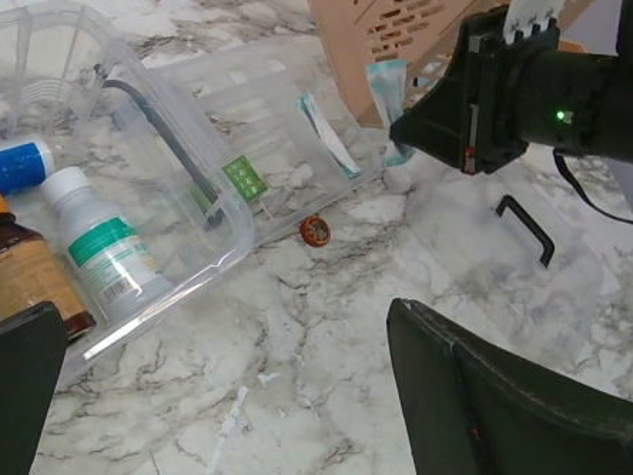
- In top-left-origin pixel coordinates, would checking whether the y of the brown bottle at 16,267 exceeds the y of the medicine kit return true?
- Yes.
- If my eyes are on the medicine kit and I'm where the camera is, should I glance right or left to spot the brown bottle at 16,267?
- Left.
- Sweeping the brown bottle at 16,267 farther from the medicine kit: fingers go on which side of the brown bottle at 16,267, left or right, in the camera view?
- Right.
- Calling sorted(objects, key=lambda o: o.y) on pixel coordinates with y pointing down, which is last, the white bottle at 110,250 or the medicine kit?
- The white bottle.
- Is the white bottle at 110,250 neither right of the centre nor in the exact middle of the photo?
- Yes.
